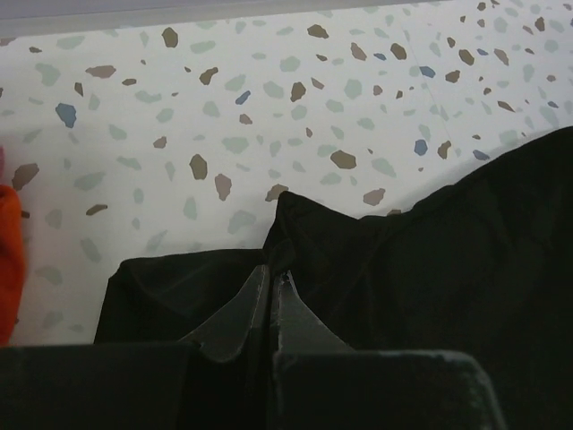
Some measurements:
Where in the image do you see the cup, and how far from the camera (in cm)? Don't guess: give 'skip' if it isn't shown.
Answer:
skip
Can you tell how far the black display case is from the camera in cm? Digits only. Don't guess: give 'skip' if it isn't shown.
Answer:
skip
Which is nearer to the camera, would you say: the orange strip or pixel x=112, y=124? Don't guess: give 'skip' if it isn't shown.
Answer:
orange strip
